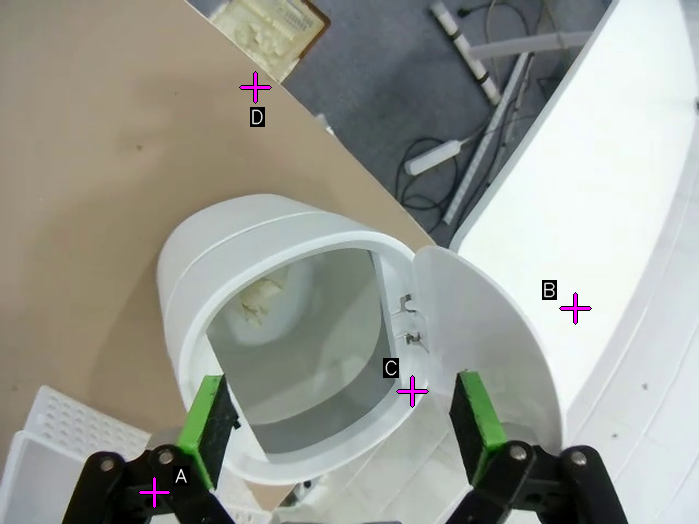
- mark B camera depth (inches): 23.5
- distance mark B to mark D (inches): 23.5
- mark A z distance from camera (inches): 3.2
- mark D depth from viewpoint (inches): 10.0
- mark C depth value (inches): 8.7
